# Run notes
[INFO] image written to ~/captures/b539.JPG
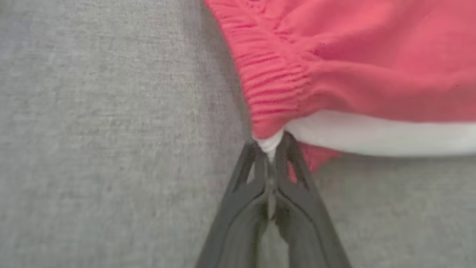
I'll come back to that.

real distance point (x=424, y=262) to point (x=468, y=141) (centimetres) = 7.0
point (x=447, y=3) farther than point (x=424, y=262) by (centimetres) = 7.9
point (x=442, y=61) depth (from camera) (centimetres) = 15.8
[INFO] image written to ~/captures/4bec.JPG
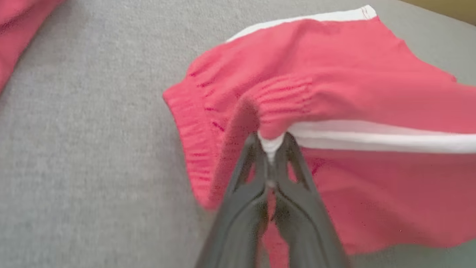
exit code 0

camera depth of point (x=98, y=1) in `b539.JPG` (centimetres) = 14.5
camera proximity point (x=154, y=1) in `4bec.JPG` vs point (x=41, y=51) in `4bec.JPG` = point (x=41, y=51) in `4bec.JPG`
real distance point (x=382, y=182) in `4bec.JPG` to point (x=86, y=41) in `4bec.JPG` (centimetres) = 21.0
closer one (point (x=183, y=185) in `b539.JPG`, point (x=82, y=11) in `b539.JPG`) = point (x=183, y=185) in `b539.JPG`
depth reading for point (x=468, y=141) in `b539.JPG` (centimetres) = 14.9
